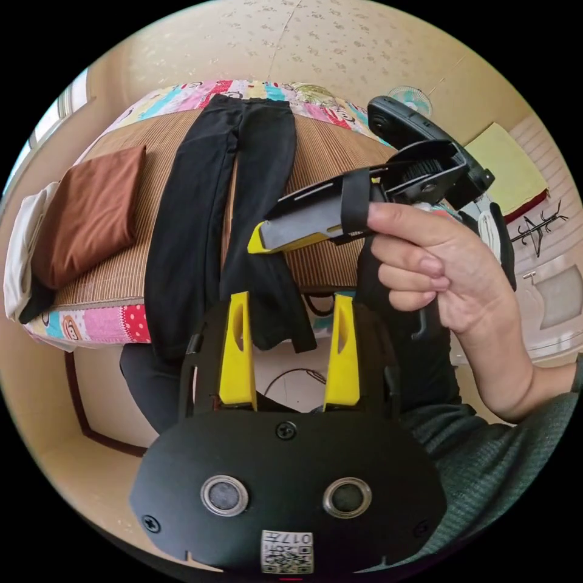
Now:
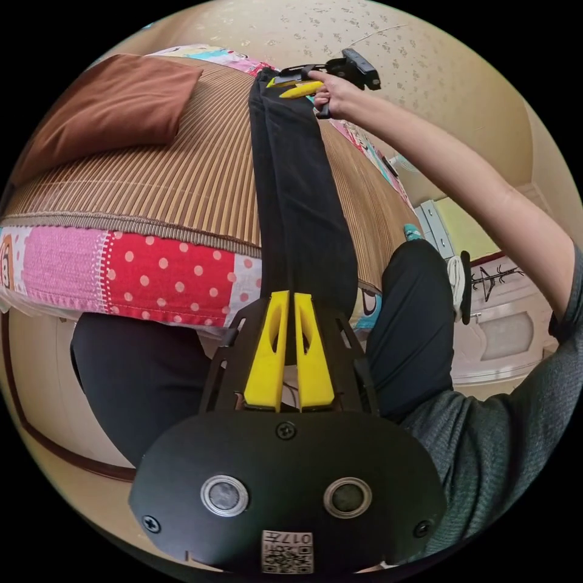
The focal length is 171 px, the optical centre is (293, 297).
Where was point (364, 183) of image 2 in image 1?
[338, 165]
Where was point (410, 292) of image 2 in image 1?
[373, 285]
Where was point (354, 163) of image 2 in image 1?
[326, 147]
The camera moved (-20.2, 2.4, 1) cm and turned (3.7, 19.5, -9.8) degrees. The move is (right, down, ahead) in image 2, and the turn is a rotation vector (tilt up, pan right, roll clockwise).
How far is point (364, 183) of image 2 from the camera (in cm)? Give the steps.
In image 1: (338, 165)
Lens distortion: too large to triangulate
Depth ≈ 50.0 cm
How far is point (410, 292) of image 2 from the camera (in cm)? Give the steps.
In image 1: (373, 285)
Lens distortion: too large to triangulate
Depth ≈ 30.3 cm
